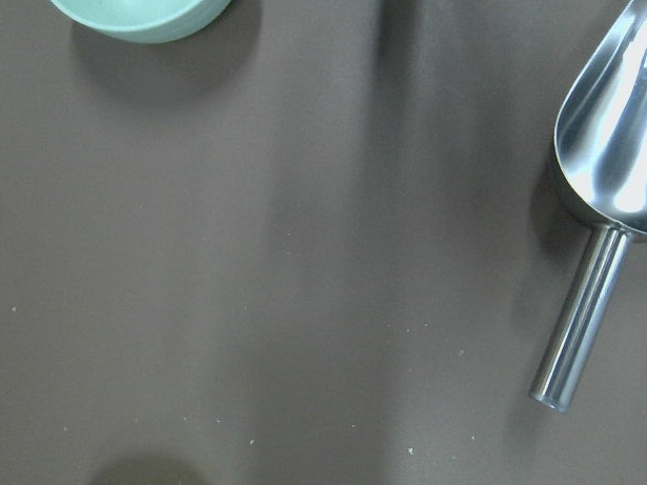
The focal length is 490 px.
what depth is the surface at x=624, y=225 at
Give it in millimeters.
Roughly 229 millimeters

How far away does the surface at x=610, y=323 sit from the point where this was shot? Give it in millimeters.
Roughly 277 millimeters

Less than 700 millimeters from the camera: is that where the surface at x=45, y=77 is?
Yes

